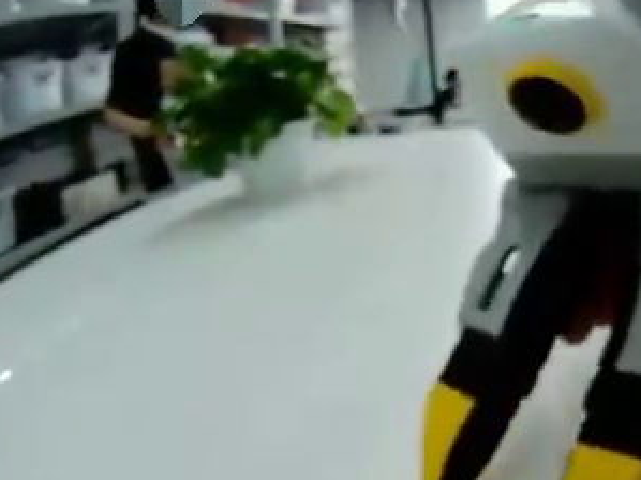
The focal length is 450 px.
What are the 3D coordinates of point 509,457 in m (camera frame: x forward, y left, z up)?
(0.154, -0.073, -0.085)

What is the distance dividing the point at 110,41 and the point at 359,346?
9.282 feet

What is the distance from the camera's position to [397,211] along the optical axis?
566mm

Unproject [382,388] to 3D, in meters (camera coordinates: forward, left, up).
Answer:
(0.219, -0.030, -0.075)

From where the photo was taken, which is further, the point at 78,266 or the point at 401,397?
the point at 78,266

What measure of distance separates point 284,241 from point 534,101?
0.428 metres

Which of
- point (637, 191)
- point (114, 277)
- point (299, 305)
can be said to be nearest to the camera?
point (637, 191)

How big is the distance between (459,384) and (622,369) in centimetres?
5.7

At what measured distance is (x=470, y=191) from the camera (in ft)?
2.012

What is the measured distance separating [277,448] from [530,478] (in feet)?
0.368

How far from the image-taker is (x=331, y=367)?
0.250 m

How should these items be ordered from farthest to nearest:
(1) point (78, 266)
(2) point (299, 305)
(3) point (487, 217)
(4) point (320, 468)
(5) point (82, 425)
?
1. (1) point (78, 266)
2. (3) point (487, 217)
3. (2) point (299, 305)
4. (5) point (82, 425)
5. (4) point (320, 468)

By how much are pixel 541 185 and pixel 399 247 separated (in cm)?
28.0

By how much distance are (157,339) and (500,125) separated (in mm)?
303

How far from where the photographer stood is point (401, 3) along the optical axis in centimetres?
189.7

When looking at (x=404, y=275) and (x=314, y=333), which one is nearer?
(x=314, y=333)

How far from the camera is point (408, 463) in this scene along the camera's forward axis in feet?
0.542

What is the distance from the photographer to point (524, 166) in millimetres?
141

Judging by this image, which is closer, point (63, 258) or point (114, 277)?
point (114, 277)

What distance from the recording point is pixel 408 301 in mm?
310

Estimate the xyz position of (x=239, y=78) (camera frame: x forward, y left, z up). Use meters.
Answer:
(0.715, 0.144, 0.267)

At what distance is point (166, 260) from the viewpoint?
0.575m

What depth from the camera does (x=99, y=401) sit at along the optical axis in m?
0.271
